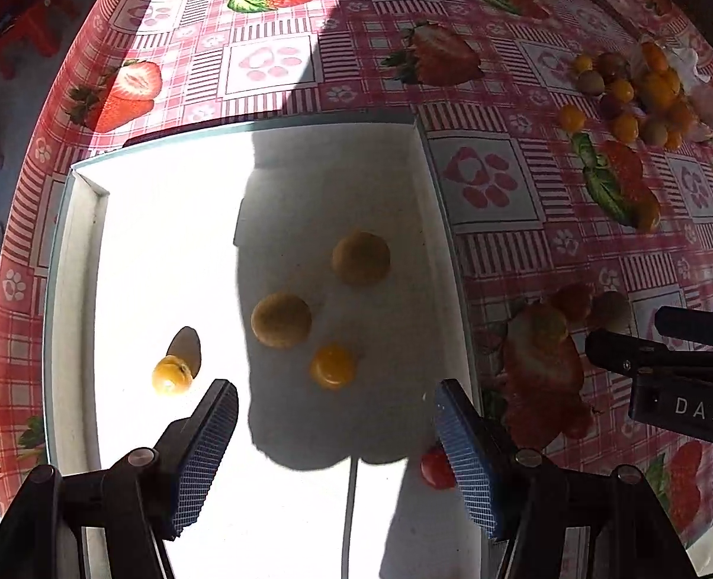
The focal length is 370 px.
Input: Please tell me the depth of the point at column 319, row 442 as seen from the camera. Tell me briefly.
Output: It's roughly 16.5cm from the lens.
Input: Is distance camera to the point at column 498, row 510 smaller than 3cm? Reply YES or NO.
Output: NO
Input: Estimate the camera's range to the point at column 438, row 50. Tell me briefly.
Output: 23.9cm or so.
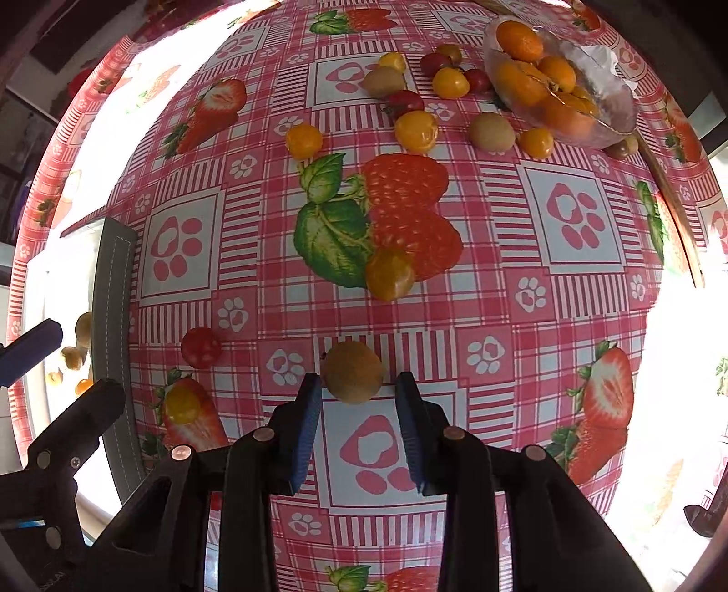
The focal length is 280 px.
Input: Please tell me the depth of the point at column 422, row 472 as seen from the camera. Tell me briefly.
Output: It's roughly 6.4cm from the lens.
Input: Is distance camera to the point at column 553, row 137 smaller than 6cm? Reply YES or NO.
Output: NO
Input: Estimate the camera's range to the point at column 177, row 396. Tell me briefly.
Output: 12.4cm or so.
